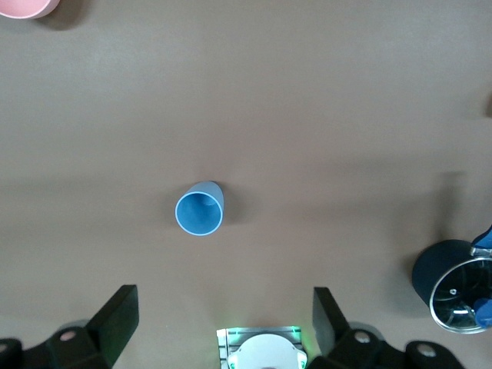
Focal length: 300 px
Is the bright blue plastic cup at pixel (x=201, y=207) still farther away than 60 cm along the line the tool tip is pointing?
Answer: no
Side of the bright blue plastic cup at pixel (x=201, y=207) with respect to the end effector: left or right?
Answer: That's left.
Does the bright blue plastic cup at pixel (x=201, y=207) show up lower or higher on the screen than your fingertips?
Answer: The bright blue plastic cup at pixel (x=201, y=207) is higher in the photo.
